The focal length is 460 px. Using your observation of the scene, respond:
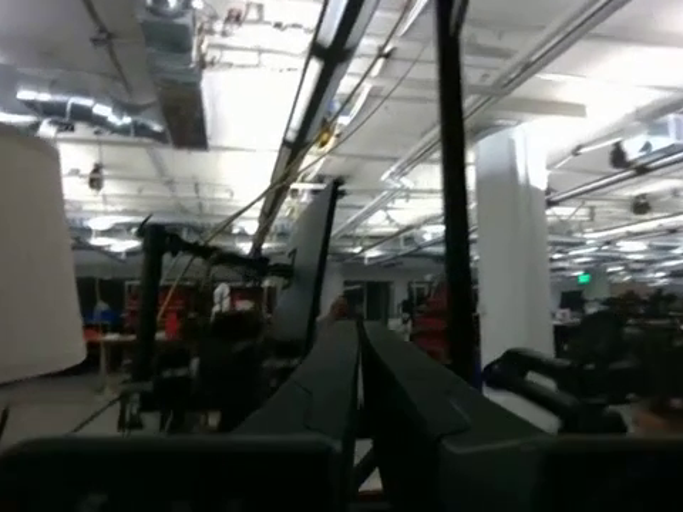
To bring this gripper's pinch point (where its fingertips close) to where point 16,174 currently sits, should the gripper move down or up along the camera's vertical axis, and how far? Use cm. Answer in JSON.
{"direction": "up", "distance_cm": 8.4}

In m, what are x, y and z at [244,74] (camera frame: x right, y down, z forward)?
(-0.742, -1.375, 3.462)

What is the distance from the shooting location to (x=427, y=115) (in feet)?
13.638

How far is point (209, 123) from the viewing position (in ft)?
13.433

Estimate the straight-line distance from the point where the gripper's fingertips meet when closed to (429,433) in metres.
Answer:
0.050

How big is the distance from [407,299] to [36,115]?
167.13 inches

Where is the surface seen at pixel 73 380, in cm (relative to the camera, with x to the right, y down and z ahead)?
(-324.6, 150.8, 535.8)

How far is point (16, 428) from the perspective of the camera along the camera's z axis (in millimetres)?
3871

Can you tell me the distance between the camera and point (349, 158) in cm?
492.1

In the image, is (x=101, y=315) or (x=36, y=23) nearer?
(x=36, y=23)

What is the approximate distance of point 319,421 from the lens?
0.200 ft

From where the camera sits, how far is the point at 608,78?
12.388 feet

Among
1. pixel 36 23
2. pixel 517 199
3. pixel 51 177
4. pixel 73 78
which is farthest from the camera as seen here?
pixel 517 199

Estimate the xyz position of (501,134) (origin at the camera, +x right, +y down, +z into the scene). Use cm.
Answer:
(143.9, -109.7, 423.8)

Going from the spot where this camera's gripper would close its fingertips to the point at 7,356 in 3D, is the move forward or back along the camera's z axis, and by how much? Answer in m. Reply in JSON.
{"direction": "forward", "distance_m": 0.217}

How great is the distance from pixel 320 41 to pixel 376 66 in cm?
113.1

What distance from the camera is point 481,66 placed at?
351.9cm

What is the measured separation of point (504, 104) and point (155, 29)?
285.1cm

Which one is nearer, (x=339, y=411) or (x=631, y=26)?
(x=339, y=411)

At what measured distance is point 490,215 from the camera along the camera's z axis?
14.045 feet

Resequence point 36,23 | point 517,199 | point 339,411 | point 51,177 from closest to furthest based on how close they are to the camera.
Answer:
point 339,411 < point 51,177 < point 36,23 < point 517,199

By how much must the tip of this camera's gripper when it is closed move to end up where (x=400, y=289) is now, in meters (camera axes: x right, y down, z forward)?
(0.716, 0.394, 5.628)

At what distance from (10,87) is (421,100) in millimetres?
3210

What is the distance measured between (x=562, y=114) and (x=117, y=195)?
4795 mm

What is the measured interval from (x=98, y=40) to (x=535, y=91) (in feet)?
11.238

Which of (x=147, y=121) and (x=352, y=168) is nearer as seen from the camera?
(x=147, y=121)

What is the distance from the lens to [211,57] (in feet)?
10.740
